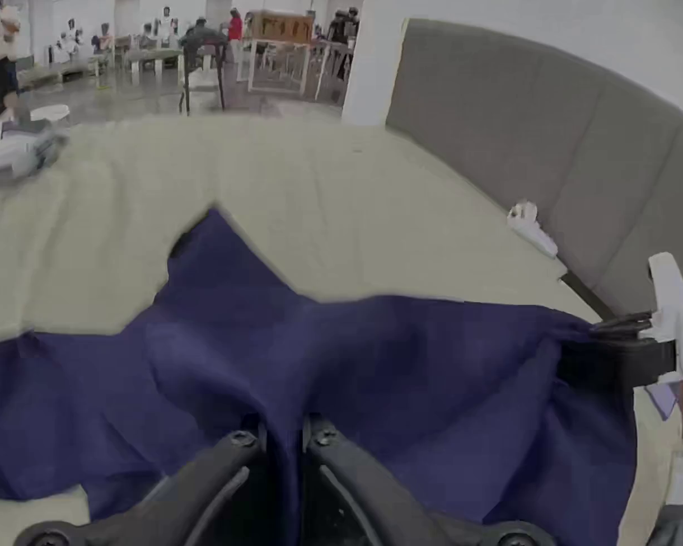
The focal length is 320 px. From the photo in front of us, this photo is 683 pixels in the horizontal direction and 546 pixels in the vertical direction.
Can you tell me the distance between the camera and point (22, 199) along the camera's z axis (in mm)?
316

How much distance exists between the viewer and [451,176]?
747 millimetres

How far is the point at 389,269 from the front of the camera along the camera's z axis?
38.4 cm

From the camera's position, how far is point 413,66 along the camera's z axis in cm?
80.1

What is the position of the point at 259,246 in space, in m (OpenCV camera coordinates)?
(-0.093, -0.030, 0.354)

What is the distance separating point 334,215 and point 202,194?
192 mm

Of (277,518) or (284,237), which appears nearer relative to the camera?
(277,518)

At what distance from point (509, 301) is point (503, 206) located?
338 mm

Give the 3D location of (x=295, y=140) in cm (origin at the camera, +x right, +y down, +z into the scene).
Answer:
(-9.8, -30.6, 68.5)

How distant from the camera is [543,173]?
1.791ft

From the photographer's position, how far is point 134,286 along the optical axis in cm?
26.3

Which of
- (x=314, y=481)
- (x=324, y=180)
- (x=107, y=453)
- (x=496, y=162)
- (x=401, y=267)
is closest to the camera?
(x=314, y=481)

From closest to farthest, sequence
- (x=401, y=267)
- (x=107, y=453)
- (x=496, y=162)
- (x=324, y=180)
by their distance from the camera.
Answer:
(x=107, y=453), (x=401, y=267), (x=324, y=180), (x=496, y=162)

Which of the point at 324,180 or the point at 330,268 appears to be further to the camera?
the point at 324,180

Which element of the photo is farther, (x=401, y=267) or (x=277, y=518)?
(x=401, y=267)

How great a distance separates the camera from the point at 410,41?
0.79m

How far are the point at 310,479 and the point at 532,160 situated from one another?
69.5 cm

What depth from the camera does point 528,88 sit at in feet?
1.72

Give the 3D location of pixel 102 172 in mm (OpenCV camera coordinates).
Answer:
(-392, -178, 414)

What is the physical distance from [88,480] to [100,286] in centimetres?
19.4

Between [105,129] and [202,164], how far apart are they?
0.40 m

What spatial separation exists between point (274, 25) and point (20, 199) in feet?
13.01

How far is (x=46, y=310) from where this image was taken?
8.22 inches
